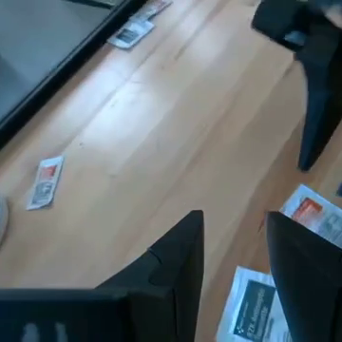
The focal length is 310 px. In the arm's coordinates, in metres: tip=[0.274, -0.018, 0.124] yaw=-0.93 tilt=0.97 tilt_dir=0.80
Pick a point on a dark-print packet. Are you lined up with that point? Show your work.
Dark-print packet: at (252, 304)
Where the gripper would land if lowered vertically: (266, 305)
Offset right in the image: about -0.010 m
Offset up in the image: about 0.001 m
Image right, in the arm's axes = (cos(yaw), sin(yaw)) = (cos(-0.93), sin(-0.93)) = (0.598, -0.802)
Image up, in the arm's axes = (-sin(yaw), cos(yaw)) = (0.802, 0.598)
Move = offset right * image right + offset up * image up = -0.010 * (0.598, -0.802) + 0.001 * (0.802, 0.598) = (-0.005, 0.009) m
New position = tip + move = (0.274, -0.018) + (-0.005, 0.009) = (0.269, -0.009) m
Distance to move = sqrt((-0.005)^2 + 0.009^2) = 0.010 m
Lined up (within 0.02 m)? 0.010 < 0.02, so yes
